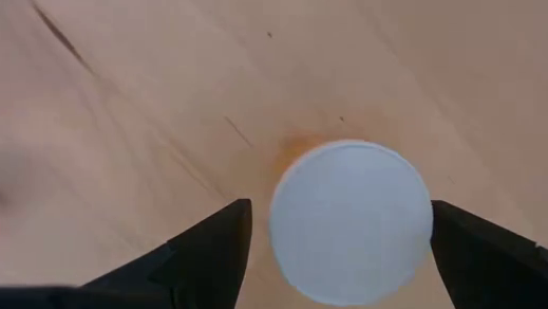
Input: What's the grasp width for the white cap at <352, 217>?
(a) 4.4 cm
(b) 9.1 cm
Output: (a)
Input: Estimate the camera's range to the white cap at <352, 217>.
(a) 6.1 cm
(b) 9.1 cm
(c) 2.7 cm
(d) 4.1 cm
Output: (b)
